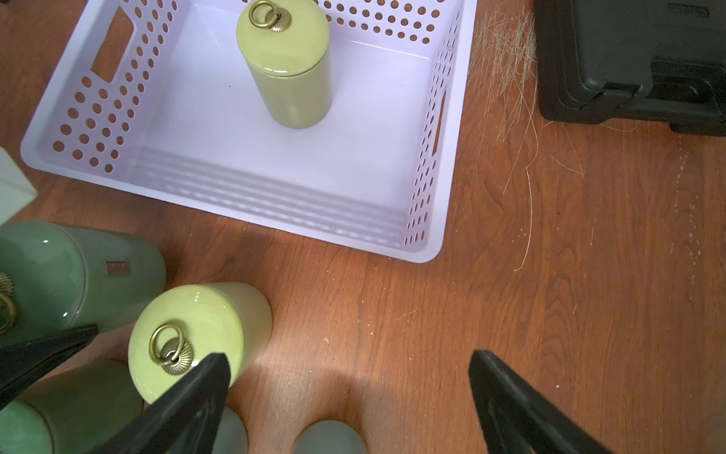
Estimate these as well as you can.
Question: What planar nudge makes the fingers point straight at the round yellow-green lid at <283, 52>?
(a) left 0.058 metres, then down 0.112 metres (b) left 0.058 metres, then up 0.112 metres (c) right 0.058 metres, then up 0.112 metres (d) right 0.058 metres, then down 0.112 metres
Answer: b

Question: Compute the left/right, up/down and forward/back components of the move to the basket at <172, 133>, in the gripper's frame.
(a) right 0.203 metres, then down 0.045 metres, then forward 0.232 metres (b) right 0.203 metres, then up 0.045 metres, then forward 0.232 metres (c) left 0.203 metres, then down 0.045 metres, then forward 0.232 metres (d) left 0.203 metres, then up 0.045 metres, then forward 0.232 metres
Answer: d

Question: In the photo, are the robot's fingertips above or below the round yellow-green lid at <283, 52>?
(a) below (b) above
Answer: a

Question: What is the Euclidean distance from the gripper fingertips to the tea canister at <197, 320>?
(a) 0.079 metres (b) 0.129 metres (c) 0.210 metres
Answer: b

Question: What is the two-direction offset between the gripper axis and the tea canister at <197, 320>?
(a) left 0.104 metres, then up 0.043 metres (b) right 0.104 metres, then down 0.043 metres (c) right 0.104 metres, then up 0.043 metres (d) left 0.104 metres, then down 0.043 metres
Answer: d

